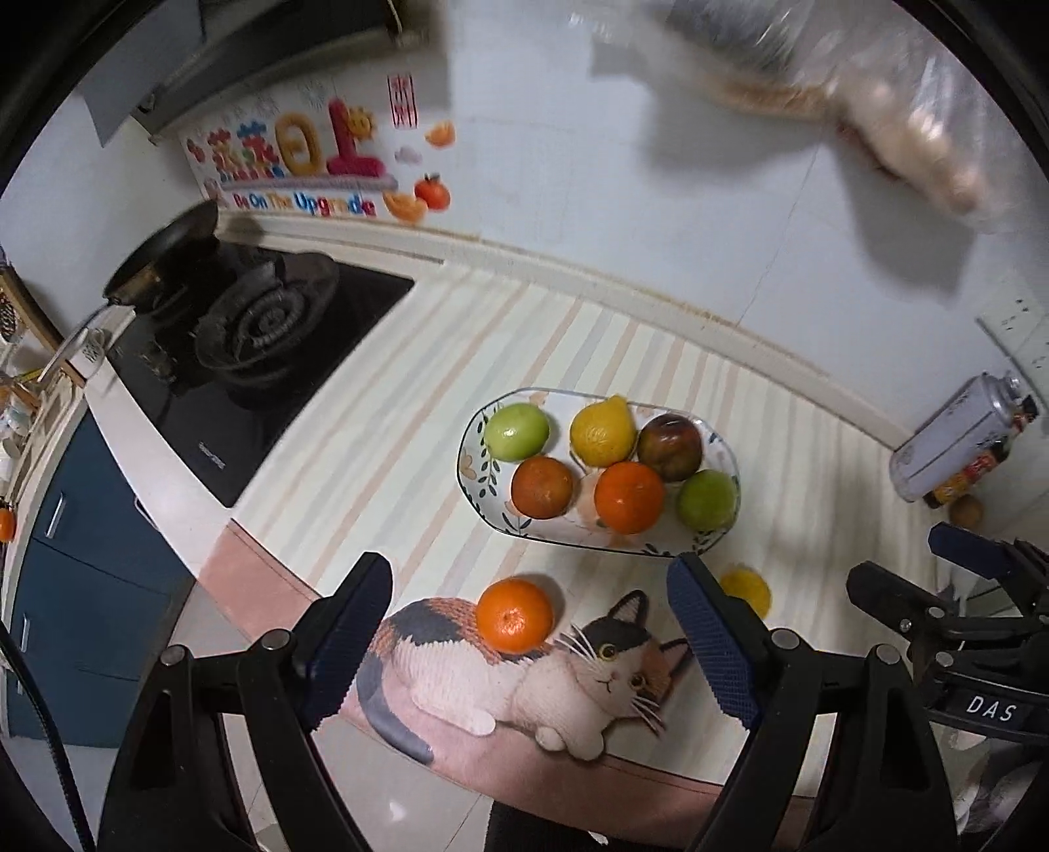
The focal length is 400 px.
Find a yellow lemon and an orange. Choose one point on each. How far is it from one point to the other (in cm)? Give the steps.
Yellow lemon: pixel (602, 433), depth ≈ 34.9 cm
Orange: pixel (628, 495), depth ≈ 32.9 cm
Difference in the image plane ≈ 5.6 cm
Depth difference = 34.9 - 32.9 = 2.0 cm
Total distance = √(difference in the image plane² + depth difference²) = √(5.6² + 2.0²) = 5.9 cm
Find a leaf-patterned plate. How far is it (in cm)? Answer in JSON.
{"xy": [486, 477], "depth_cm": 38.3}
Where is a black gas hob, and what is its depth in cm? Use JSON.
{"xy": [223, 365], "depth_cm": 41.8}
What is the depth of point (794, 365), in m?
0.43
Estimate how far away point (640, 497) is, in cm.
32.9
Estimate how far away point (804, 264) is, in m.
0.33
